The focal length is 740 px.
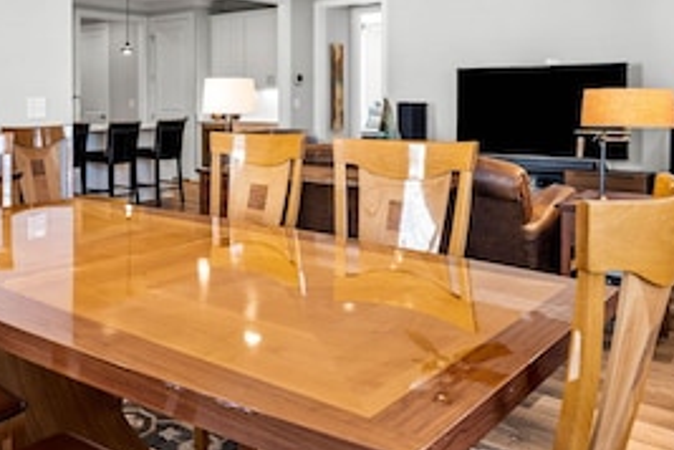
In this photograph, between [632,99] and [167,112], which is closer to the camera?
[632,99]

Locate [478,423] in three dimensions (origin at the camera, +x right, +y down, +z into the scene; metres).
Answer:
(0.17, 0.25, 1.04)

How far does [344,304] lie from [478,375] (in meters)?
0.38

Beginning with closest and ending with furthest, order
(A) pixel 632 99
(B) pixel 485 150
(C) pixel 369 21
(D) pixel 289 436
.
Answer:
(D) pixel 289 436 → (A) pixel 632 99 → (B) pixel 485 150 → (C) pixel 369 21

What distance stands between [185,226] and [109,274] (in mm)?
630

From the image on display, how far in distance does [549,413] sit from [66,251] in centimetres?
203

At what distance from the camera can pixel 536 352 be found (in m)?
1.25

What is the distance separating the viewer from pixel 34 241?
1922mm

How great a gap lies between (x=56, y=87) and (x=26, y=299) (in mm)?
2759

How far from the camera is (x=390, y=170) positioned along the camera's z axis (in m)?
2.36

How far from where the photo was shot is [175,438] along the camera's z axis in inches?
103

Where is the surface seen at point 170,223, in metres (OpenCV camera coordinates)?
(-0.52, -0.01, 2.26)

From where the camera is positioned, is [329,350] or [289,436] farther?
[329,350]

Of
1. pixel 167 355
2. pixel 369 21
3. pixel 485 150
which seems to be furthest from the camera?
pixel 369 21

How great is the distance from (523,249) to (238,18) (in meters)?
6.77

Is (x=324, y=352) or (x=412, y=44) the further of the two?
(x=412, y=44)

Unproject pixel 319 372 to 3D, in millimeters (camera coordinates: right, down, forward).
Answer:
(-34, 207, 1122)

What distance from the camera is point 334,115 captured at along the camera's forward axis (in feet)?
30.0

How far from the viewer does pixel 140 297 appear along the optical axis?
4.74 ft

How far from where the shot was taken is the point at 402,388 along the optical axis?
109cm

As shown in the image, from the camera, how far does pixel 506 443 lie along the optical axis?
279 centimetres

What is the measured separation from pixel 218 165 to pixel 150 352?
1736 mm

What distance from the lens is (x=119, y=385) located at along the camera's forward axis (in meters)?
1.09
